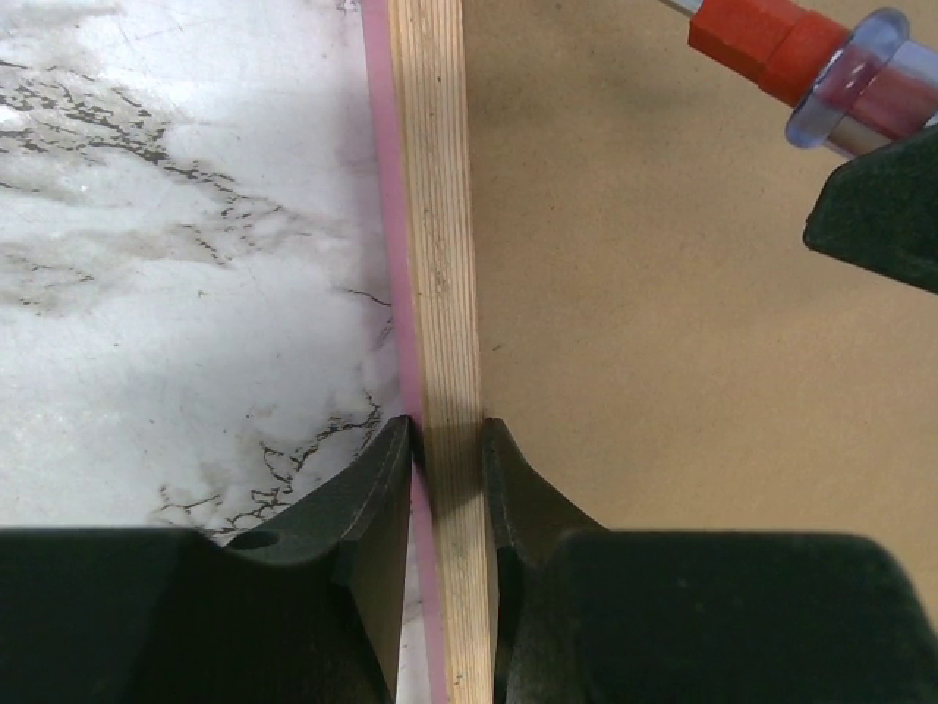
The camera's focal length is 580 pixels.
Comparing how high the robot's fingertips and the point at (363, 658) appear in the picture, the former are higher.
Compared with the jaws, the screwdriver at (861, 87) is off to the right.
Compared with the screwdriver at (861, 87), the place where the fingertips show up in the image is lower.
